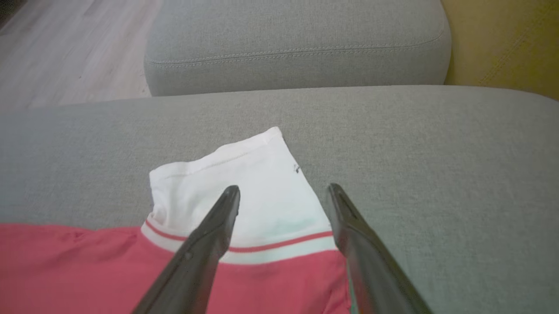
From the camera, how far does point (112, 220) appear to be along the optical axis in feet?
0.655

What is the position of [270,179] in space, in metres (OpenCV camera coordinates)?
(-0.008, 0.005, 0.195)

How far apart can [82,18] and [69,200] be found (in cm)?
173.3

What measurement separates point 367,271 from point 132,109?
33.3 centimetres

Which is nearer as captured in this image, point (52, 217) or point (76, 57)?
point (52, 217)

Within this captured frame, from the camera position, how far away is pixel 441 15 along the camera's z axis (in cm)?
32.6

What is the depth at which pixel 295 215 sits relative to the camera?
177 mm

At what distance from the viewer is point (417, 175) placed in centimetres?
18.8

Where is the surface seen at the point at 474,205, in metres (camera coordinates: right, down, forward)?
(0.160, 0.025, 0.171)

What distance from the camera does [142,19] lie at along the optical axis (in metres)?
1.118

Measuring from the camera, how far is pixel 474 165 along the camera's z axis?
0.188 m

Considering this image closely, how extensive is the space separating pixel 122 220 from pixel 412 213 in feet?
0.842

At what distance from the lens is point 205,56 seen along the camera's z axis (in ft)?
1.195

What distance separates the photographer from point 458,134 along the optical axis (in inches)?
8.09

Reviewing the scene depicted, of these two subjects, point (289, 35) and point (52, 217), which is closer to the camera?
point (52, 217)

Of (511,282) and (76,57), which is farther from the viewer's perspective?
(76,57)

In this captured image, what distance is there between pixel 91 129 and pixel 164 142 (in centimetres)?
12.5
